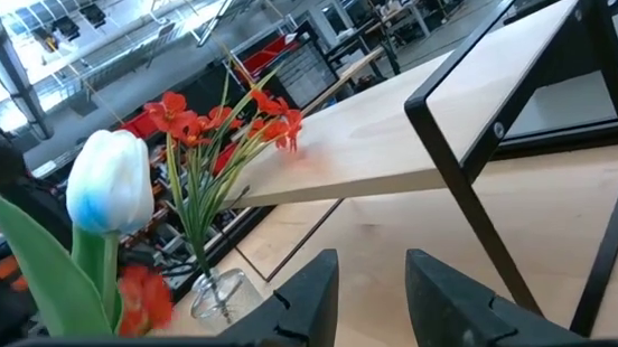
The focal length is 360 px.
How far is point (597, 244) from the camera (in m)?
0.26
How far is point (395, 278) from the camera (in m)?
0.36
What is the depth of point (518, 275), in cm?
17.4
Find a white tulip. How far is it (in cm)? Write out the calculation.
Pixel: (110, 194)
Endpoints: (109, 132), (109, 232)
Size in the image = 232 − 132 = 100 px
Actual size ≈ 4.4 cm
Distance = focal length × actual size ÷ size in the image = 360 × 4.4 ÷ 100 = 15.8 cm
